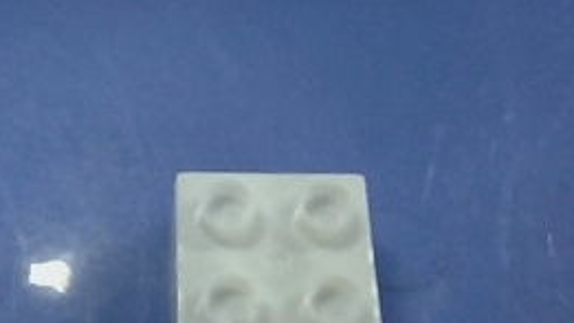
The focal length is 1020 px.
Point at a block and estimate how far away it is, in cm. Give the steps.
Position in the image: (273, 255)
Opposite edges: (177, 269), (372, 269)
Apparent size = 372 - 177 = 195 px
Actual size ≈ 3.1 cm
Distance from the camera = focal length * actual size / apparent size = 1020 * 3.1 / 195 = 16.2 cm
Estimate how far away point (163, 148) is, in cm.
19.5
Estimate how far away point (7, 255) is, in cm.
18.3
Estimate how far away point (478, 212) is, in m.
0.193
